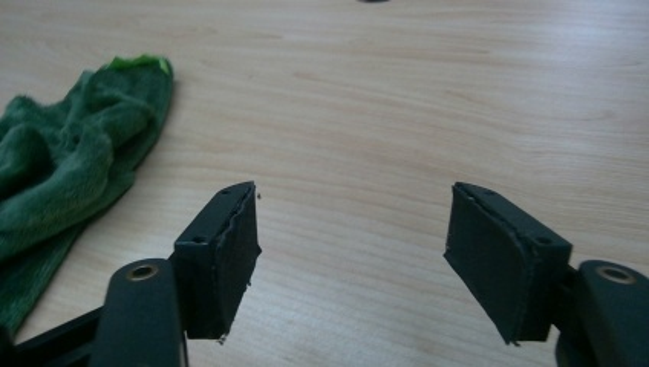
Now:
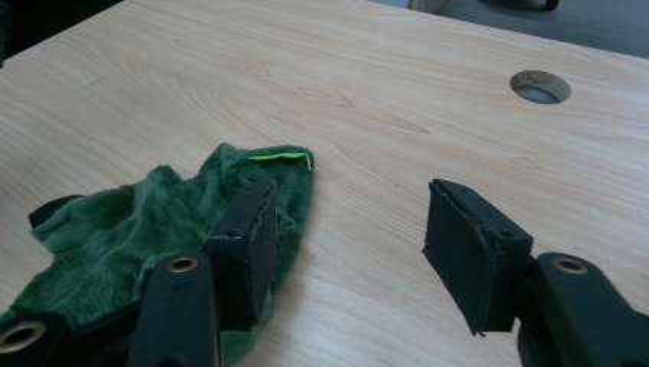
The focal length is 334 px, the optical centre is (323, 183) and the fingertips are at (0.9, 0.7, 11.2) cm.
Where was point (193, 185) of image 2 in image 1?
[57, 109]
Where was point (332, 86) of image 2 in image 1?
[198, 22]
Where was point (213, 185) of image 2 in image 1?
[77, 105]
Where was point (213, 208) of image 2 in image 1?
[77, 121]
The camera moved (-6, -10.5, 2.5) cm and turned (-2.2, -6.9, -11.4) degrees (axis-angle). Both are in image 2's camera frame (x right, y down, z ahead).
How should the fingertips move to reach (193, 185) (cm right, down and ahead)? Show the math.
Same point in image 1: (57, 109)
Lens distortion: small
Corrected for the turn = (57, 109) rotated by (2.2, 6.9, 11.4) degrees = (134, 58)
Parallax in y = 58 - 185 = -127 px
Pixels from centre = 58 - 183 = -125 px
Depth = (focal length * move down - pixels from centre * move ahead) / parallax = (334 * (-10.5) - (-125) * 2.5) / (-127) = (-3507 - (-312.5)) / (-127) = -3194.5 / (-127) = 25.2 cm
Right of the camera = (x - centre x) * depth / focal length = (193 - 323) * 25.2 / 334 = -9.8 cm
Down from the camera = (y - centre y) * depth / focal length = (185 - 183) * 25.2 / 334 = 0.2 cm
From the fingertips = (right, down, depth) - fingertips = (-9.8, 0.2, 25.2) - (0.9, 0.7, 11.2) = (-10.7, -0.5, 14.0) cm
Between the fingers? no
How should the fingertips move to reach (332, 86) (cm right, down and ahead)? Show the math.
Same point in image 1: (198, 22)
Lens distortion: small
Corrected for the turn = (198, 22) rotated by (2.2, 6.9, 11.4) degrees = (274, -6)
Parallax in y = -6 - 86 = -92 px
Pixels from centre = -6 - 183 = -189 px
Depth = (focal length * move down - pixels from centre * move ahead) / parallax = (334 * (-10.5) - (-189) * 2.5) / (-92) = (-3507 - (-472.5)) / (-92) = -3034.5 / (-92) = 33.0 cm
Right of the camera = (x - centre x) * depth / focal length = (332 - 323) * 33.0 / 334 = 0.9 cm
Down from the camera = (y - centre y) * depth / focal length = (86 - 183) * 33.0 / 334 = -9.6 cm
From the fingertips = (right, down, depth) - fingertips = (0.9, -9.6, 33.0) - (0.9, 0.7, 11.2) = (0.0, -10.3, 21.8) cm
Between the fingers? no
